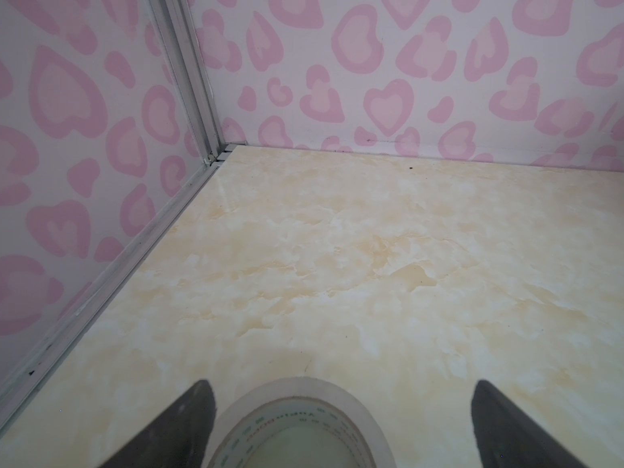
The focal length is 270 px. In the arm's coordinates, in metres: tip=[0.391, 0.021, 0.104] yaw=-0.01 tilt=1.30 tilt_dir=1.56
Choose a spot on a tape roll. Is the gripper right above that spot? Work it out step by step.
Tape roll: pixel (298, 422)
Going straight down, the gripper lands at: (334, 463)
Error right in the image ≈ -0.022 m
Error up in the image ≈ 0.018 m
Image right, in the arm's axes = (cos(yaw), sin(yaw)) = (cos(-0.01), sin(-0.01)) = (1.000, -0.010)
Image up, in the arm's axes = (-sin(yaw), cos(yaw)) = (0.010, 1.000)
Move = error right · image right + error up · image up = -0.022 · (1.000, -0.010) + 0.018 · (0.010, 1.000) = (-0.022, 0.018) m
New position = tip + move = (0.391, 0.021) + (-0.022, 0.018) = (0.369, 0.039) m
Distance to move = √((-0.022)² + 0.018²) = 0.028 m
Lined up (within 0.02 m)? 0.028 ≥ 0.02, so no
